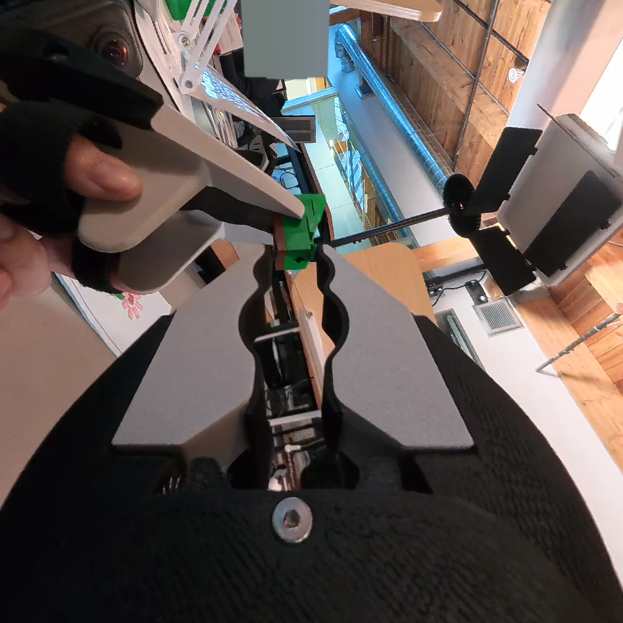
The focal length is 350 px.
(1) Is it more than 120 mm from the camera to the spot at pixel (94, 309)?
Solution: Yes.
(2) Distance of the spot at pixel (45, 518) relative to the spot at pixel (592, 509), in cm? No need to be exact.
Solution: 445 cm.
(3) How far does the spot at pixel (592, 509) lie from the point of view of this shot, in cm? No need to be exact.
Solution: 336 cm.
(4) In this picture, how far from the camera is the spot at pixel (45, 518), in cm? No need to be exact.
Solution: 6 cm.
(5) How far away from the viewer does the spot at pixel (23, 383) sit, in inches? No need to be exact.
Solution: 8 in.
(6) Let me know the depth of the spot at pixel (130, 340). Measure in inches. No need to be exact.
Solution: 13 in.
